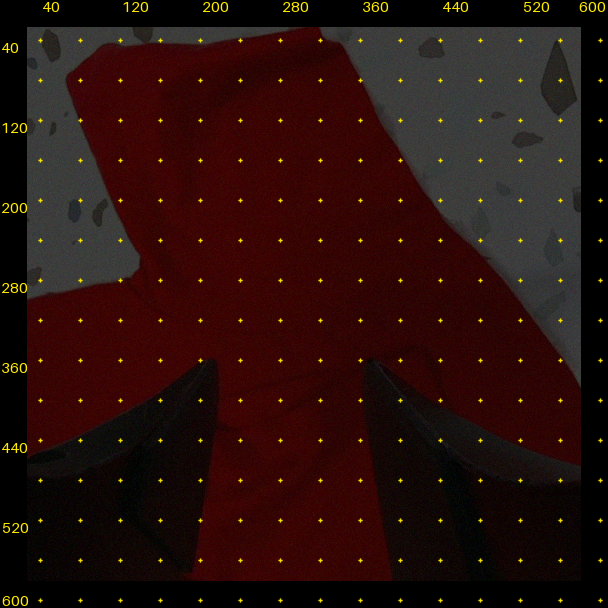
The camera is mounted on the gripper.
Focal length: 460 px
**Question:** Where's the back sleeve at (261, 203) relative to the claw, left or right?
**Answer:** left

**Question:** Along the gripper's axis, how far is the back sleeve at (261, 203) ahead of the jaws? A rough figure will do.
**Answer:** roughly 5 inches

